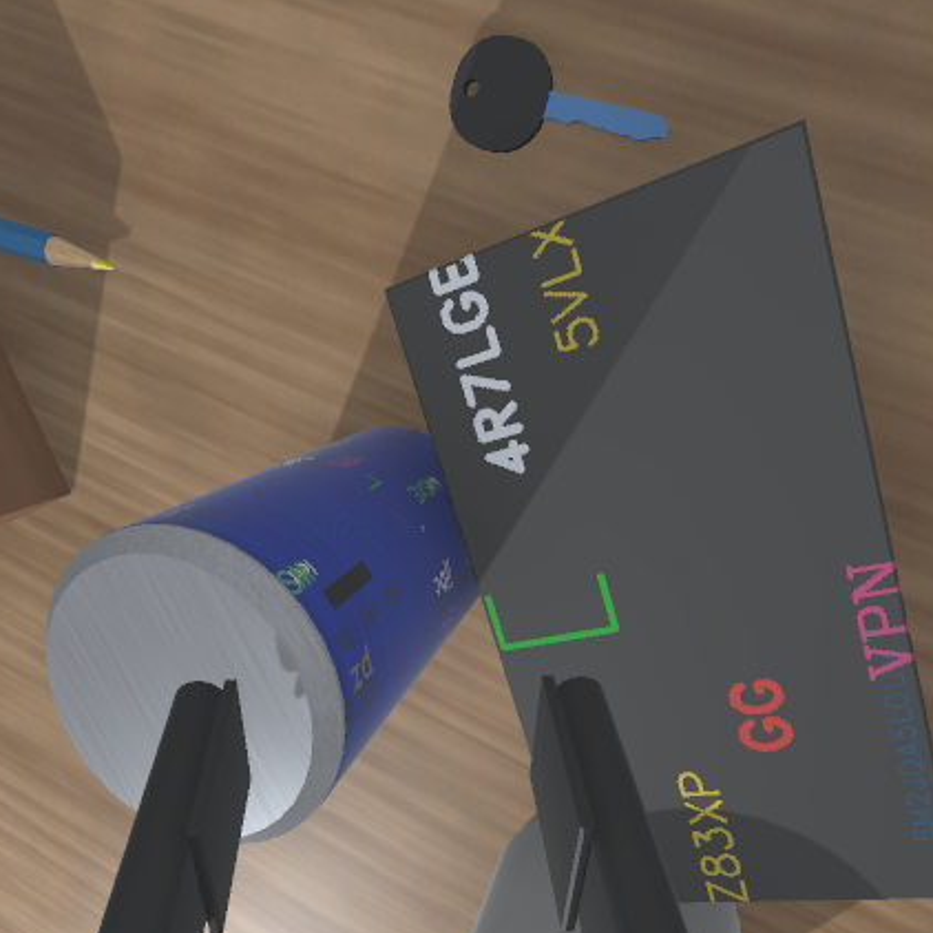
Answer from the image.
How far must the arm move sideways so the gripper is aligned with the can? Give it in m. Tell me briefly. About 0.021 m to the left, I think.
my fingertips and the key: how far apart? Give it in m. Tell me briefly. Approximately 0.164 m.
Measure the sideways offset of the box at <693, 522> from the jaws. Give it in m. Tell me briefly. Maybe 0.065 m to the right.
Report fingertip-to-point at <620, 5> range. Give it in m. Tell me briefly. 0.181 m from the fingertips.
Measure the gap from the fingertips to the point at <253, 372>. Give it in m. Tell me briefly. roughly 0.160 m
How far forward is the can, measured from the fingertips along where the gripper points? Give it in m. Tell me briefly. 0.012 m along the approach axis.
